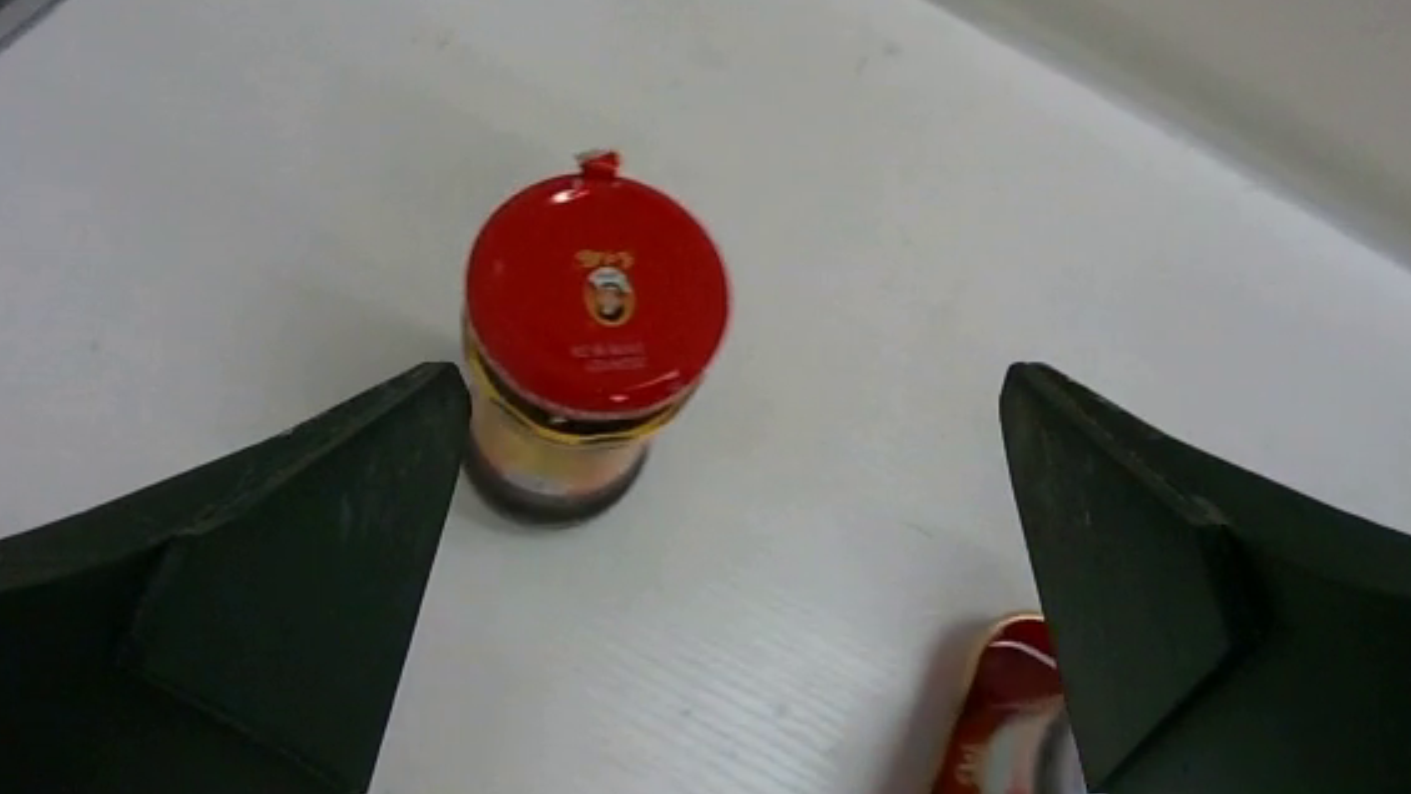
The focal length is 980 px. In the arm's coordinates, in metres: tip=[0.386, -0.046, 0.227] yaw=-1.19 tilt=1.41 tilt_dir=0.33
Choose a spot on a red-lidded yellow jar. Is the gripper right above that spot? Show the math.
Red-lidded yellow jar: at (598, 288)
Going straight down, the gripper lands at: (546, 631)
Offset right in the image ≈ -0.012 m (as if seen from straight overhead; perspective puts the point's pixel right of the landing spot)
Offset up in the image ≈ 0.056 m
Image right, in the arm's axes = (cos(yaw), sin(yaw)) = (cos(-1.19), sin(-1.19)) = (0.372, -0.928)
Image up, in the arm's axes = (-sin(yaw), cos(yaw)) = (0.928, 0.372)
Move = offset right * image right + offset up * image up = -0.012 * (0.372, -0.928) + 0.056 * (0.928, 0.372) = (0.048, 0.032) m
Goal = tip + move = (0.386, -0.046) + (0.048, 0.032) = (0.434, -0.014) m
Distance to move = sqrt(0.048^2 + 0.032^2) = 0.058 m
Lined up (within 0.02 m)? 0.058 >= 0.02, so no
